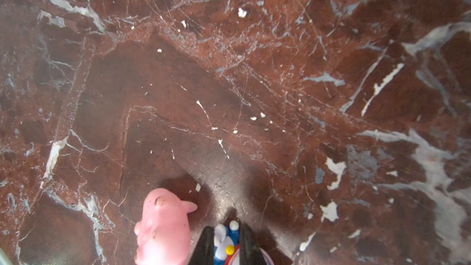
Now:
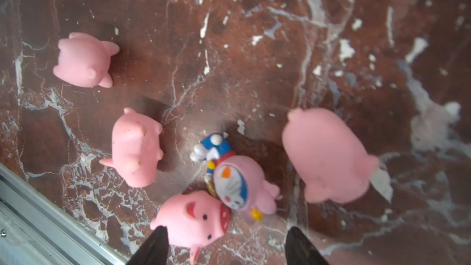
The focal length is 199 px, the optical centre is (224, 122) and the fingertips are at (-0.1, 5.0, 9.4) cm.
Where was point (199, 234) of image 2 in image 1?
out of view
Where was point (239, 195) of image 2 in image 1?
out of view
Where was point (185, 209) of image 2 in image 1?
out of view
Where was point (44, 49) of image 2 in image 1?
[97, 152]
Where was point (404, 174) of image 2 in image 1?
out of view
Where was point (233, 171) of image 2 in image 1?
out of view
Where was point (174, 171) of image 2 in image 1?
out of view
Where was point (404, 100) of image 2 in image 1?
out of view
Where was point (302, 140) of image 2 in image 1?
out of view
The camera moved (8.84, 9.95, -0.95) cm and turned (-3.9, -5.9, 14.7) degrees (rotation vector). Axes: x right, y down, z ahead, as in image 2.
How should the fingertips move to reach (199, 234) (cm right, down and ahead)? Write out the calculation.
Match in image 1: out of view, so can't triangulate
Estimated depth ≈ 11.7 cm
Right of the camera ≈ -1.5 cm
Down from the camera ≈ 6.2 cm
From the fingertips = (right, down, depth) - fingertips = (-1.5, 6.2, 11.7) - (-0.1, 5.0, 9.4) = (-1.4, 1.2, 2.3) cm
Would closing now pinch that exact spot? no
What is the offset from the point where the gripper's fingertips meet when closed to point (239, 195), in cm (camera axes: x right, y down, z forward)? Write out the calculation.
Match in image 1: out of view, so can't triangulate
Estimated depth ≈ 10.2 cm
Right of the camera ≈ 0.8 cm
Down from the camera ≈ 3.5 cm
From the fingertips = (right, down, depth) - fingertips = (0.8, 3.5, 10.2) - (-0.1, 5.0, 9.4) = (0.9, -1.5, 0.8) cm
Would closing now pinch that exact spot? maybe
